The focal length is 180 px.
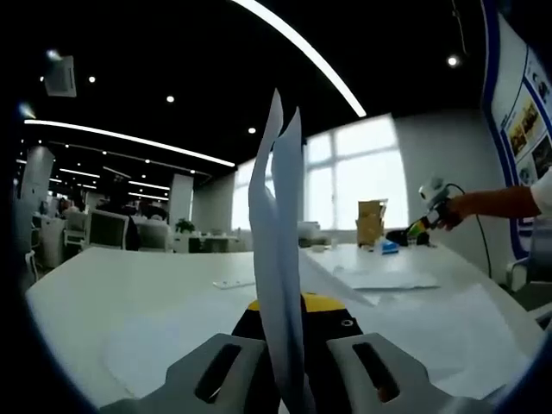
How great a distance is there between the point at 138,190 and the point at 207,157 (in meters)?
3.871

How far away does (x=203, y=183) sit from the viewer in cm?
621.2

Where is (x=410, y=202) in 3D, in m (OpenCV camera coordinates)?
(1.593, -0.077, 2.081)

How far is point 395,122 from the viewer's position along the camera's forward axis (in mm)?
2302

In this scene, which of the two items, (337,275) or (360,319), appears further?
(337,275)

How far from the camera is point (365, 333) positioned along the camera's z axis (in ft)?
0.573

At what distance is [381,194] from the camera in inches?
94.20

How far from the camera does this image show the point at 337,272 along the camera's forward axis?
22.13 inches

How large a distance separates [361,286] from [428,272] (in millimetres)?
236

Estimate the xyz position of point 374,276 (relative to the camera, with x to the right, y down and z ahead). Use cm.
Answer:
(23.9, 19.9, 46.6)

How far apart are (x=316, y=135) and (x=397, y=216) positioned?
6.883 feet

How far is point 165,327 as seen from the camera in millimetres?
148

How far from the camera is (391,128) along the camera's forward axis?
2367 mm

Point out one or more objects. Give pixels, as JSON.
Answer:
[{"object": "white table", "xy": [129, 285]}]

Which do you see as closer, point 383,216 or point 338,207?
point 383,216

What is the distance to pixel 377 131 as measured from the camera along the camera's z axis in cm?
251.7

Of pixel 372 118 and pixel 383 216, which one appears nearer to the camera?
pixel 383 216

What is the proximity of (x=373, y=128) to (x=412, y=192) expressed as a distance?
4.050 feet
